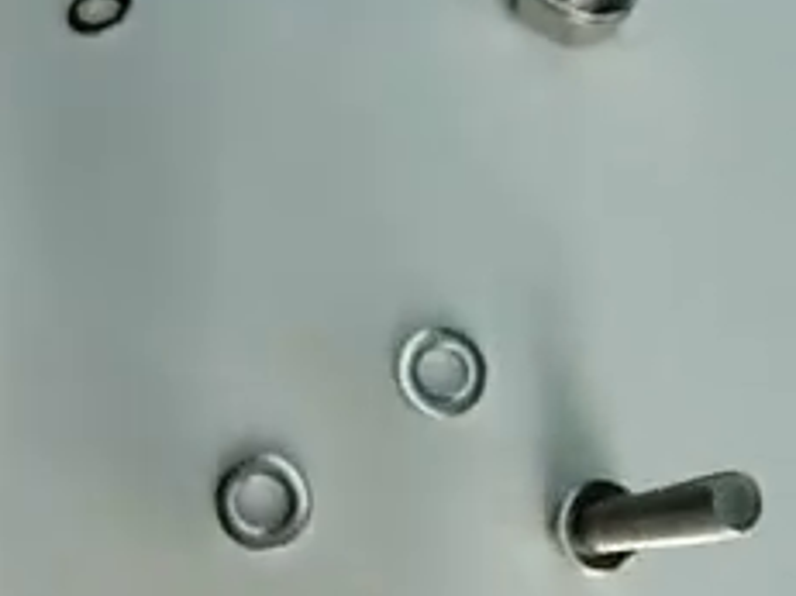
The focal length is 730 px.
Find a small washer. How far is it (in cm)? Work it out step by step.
Location: (435, 363)
Edges: (398, 372), (484, 372)
Size in the image = 484 - 398 = 86 px
Real size ≈ 1.9 cm
Distance = focal length · real size / size in the image = 730 · 1.9 / 86 = 16.1 cm
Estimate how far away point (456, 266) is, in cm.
16.0
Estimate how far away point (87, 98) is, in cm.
17.6
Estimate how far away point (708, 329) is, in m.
0.156
